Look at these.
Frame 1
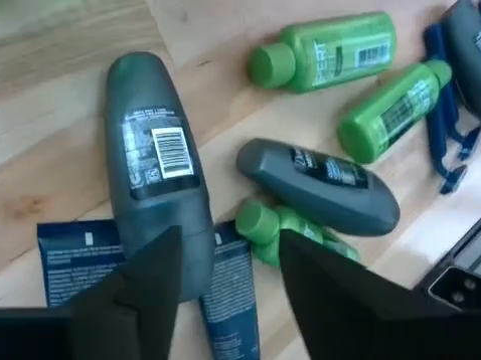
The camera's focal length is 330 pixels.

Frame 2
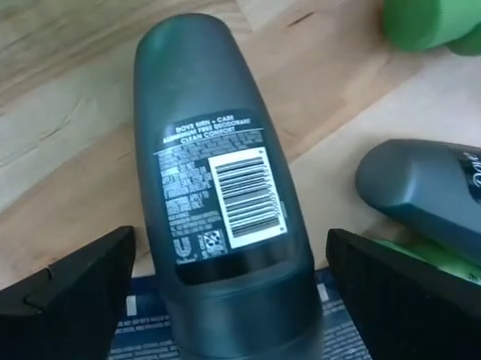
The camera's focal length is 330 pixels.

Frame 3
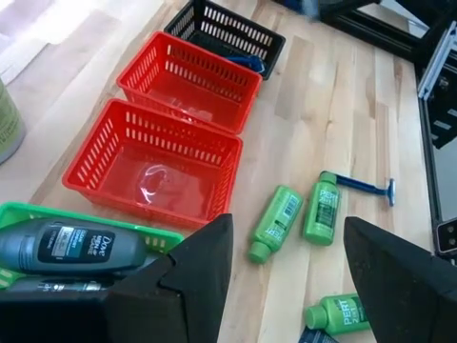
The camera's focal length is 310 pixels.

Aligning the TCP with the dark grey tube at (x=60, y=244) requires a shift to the left.
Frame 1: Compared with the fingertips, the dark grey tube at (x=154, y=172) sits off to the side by three centimetres to the left.
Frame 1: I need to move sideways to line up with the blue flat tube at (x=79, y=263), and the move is seven centimetres to the left.
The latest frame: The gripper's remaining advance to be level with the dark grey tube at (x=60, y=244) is eleven centimetres.
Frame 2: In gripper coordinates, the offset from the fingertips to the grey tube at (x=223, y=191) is zero centimetres to the left, three centimetres up and two centimetres back.
